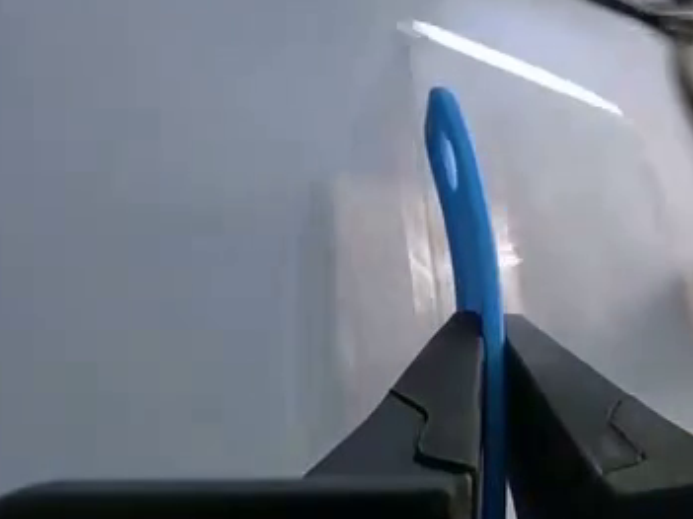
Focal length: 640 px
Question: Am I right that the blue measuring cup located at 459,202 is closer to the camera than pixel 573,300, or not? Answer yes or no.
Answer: Yes

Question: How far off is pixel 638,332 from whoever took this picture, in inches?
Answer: 16.4

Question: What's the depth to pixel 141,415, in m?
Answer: 0.264

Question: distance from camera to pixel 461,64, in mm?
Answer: 486

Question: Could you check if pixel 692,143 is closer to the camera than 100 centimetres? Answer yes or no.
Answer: Yes

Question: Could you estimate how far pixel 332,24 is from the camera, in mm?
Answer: 442

